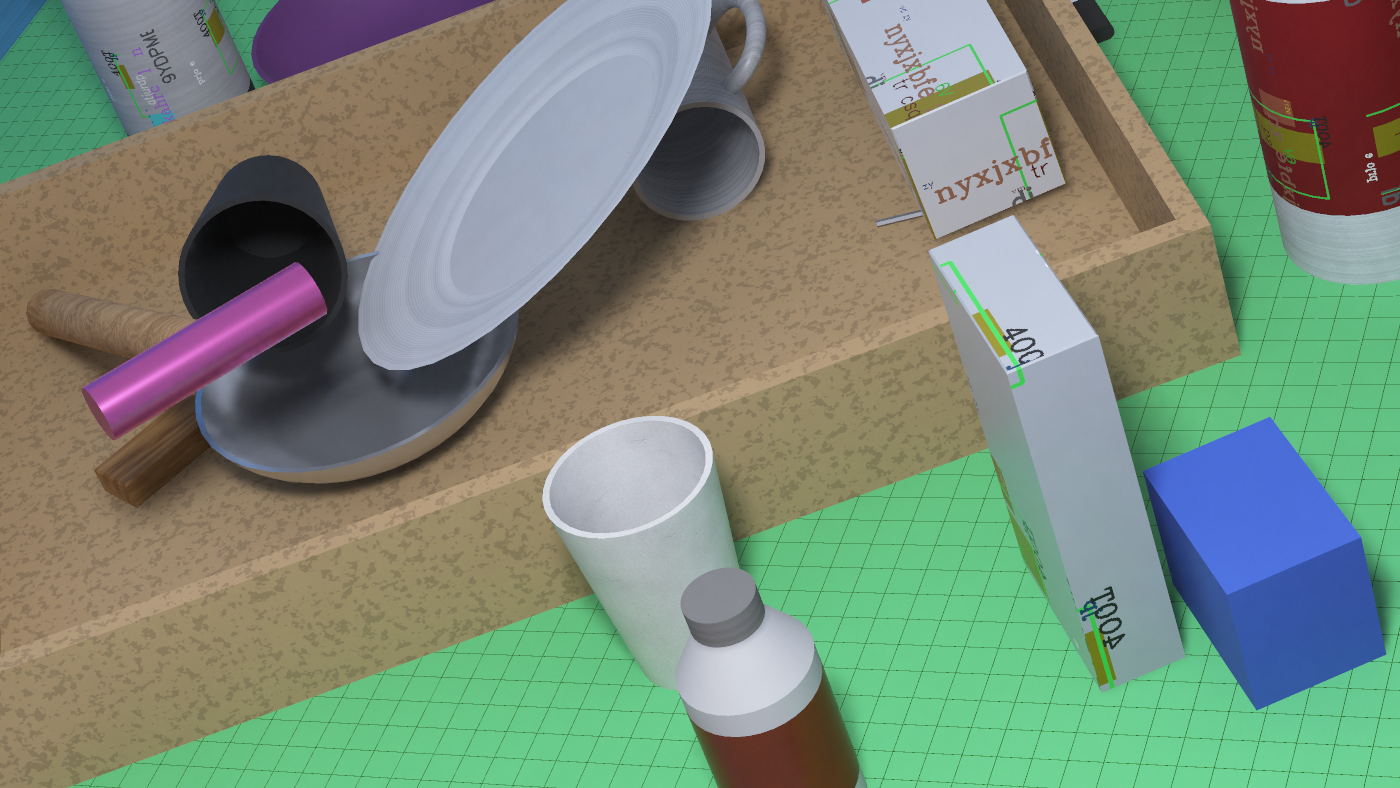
the depth at the point at (317,247)? about 159 cm
What's the depth of the hammer seen at (173,342) in this frame? about 137 cm
Next: the cup seen at (263,241) or the block seen at (1265,562), which is closer to the camera? the block
Is the point at (1133,493) at a shallower depth than the point at (305,537)? yep
Estimate the distance between the camera and the point at (509,459). about 149 cm
Please compare the point at (1330,181) and the point at (358,102) and say which is nearer to the camera. the point at (1330,181)
How far away does the point at (1219,575) sit from the point where this was shot? about 121 cm
For the log: distance between the block seen at (1265,562) and the cup seen at (263,241)? about 62 cm
